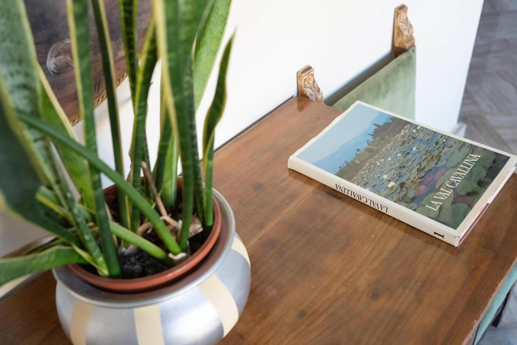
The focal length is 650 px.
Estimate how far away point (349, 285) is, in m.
0.830
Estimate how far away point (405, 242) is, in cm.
88.2
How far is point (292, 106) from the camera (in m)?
1.190
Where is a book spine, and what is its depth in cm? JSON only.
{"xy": [371, 200], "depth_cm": 93.0}
